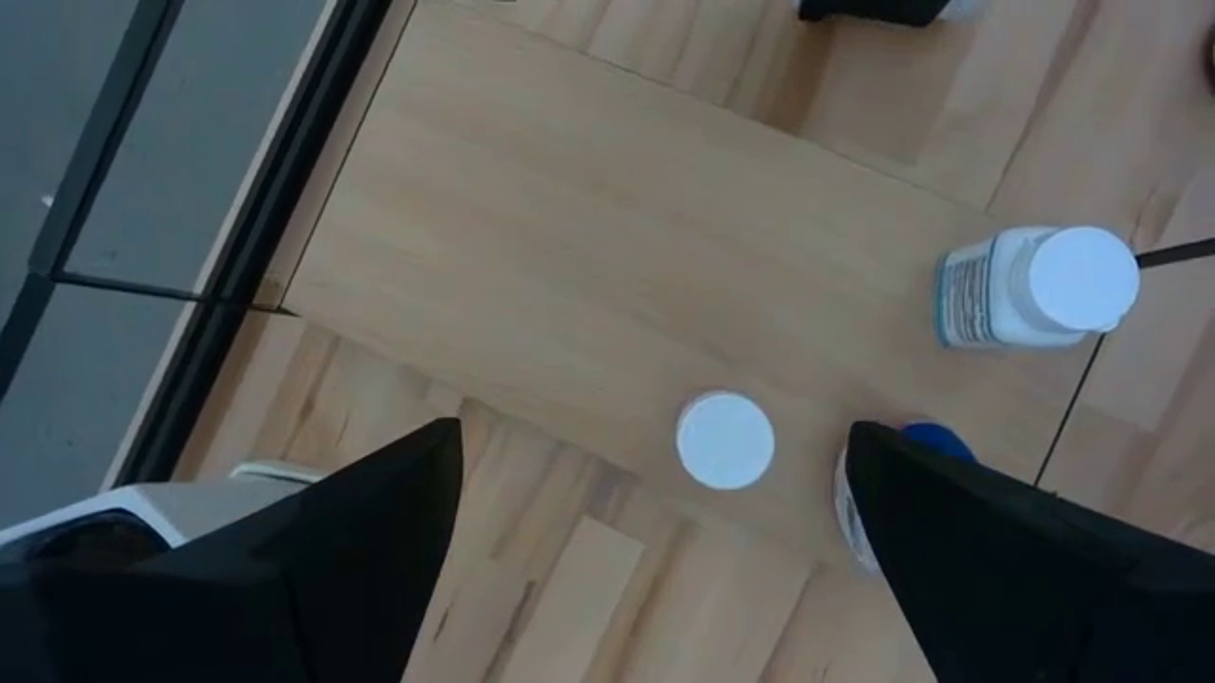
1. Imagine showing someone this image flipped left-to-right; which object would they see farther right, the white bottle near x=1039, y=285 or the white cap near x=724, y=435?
The white cap
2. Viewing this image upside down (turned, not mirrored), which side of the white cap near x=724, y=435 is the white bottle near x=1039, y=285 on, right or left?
Left
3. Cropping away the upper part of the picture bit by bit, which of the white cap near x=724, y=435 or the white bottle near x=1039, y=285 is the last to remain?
The white cap
